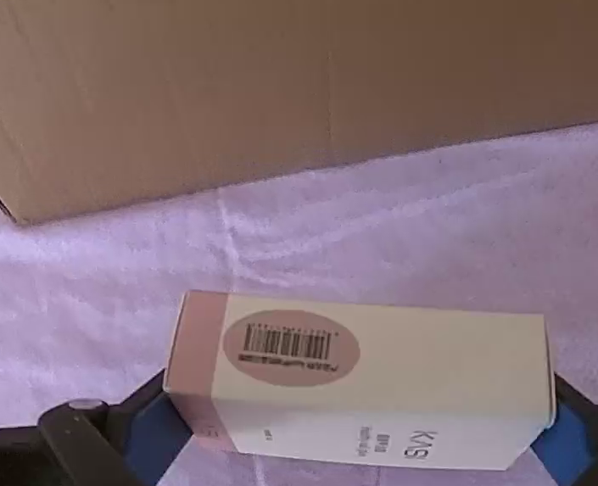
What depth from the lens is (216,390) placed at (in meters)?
0.121

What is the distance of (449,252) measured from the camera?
19.9 cm

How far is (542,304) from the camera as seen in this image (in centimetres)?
18.6

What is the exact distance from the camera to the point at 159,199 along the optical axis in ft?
0.714

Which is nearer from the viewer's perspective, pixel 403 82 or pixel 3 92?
pixel 3 92

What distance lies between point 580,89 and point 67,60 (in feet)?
0.539

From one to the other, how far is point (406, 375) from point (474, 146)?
12.4cm

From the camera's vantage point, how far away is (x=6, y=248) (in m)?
0.214

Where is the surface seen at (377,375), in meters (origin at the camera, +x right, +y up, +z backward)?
(0.015, -0.026, -0.120)

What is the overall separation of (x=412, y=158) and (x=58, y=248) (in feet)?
0.423

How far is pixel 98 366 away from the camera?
0.618 feet

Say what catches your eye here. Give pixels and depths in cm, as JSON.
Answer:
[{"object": "part-filled cardboard box", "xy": [334, 59], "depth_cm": 17.0}, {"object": "cream carton", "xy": [360, 390], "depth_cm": 11.9}]

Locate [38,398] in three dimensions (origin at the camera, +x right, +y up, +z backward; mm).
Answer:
(-83, -49, -184)

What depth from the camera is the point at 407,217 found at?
0.207 metres

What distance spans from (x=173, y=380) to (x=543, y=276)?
12.5 cm

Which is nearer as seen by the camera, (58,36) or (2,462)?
(2,462)

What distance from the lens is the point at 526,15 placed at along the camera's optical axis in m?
0.164

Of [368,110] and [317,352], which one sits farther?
[368,110]
